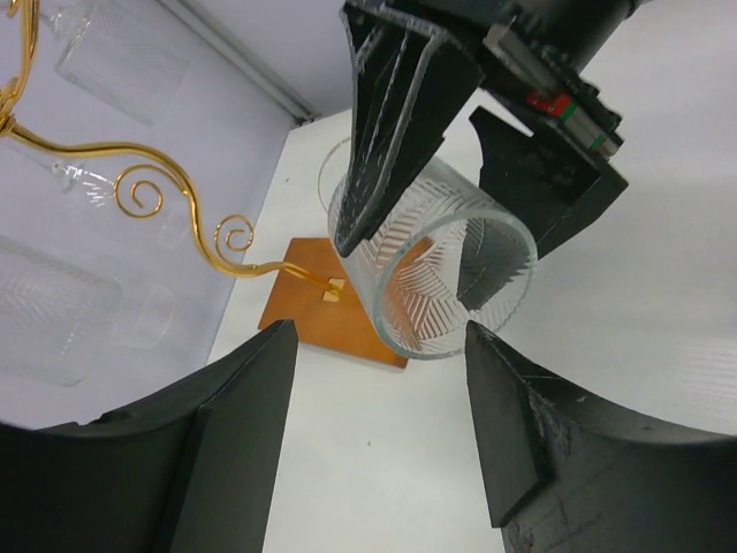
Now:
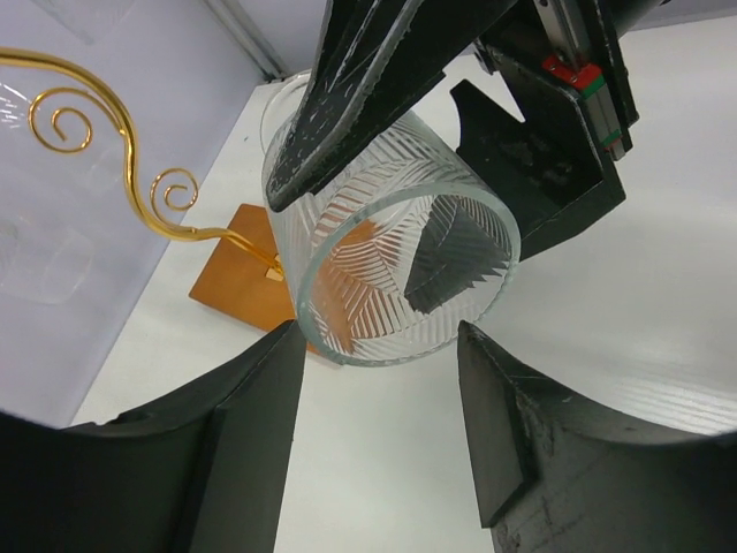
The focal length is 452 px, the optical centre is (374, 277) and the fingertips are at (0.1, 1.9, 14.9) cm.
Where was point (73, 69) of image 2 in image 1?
[141, 149]
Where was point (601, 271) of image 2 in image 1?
[634, 241]
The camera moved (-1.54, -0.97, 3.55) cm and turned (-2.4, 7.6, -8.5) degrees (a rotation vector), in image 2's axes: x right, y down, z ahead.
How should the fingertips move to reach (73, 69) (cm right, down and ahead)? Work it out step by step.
Same point in image 1: (141, 149)
Lens distortion: small, but the point shifts too little to triangulate reliably
Depth ~ 26.4 cm
Right of the camera ~ -17.9 cm
Down from the camera ~ -12.3 cm
Offset = (right, down, depth) - fingertips = (-17.9, -12.3, 26.4) - (0.1, 1.9, 14.9) = (-18.0, -14.2, 11.5) cm
Is that point where the fingertips would close? no
